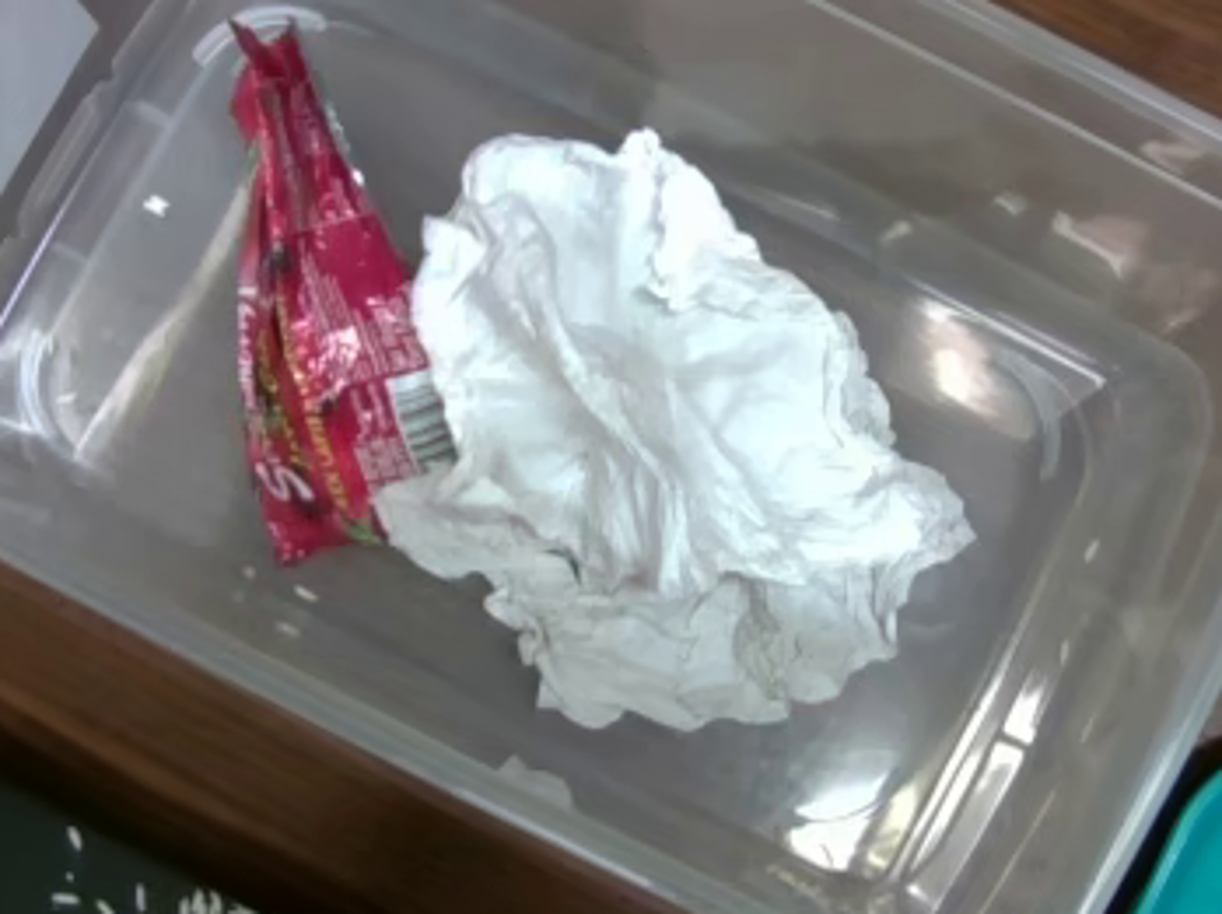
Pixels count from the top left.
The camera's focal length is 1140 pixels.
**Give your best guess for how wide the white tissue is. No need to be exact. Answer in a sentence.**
To grasp the white tissue, the gripper must open about 0.12 m.

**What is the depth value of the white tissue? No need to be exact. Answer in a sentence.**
The depth of the white tissue is 0.29 m.

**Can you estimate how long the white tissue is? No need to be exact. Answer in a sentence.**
The physical length of the white tissue comes to roughly 0.16 m.

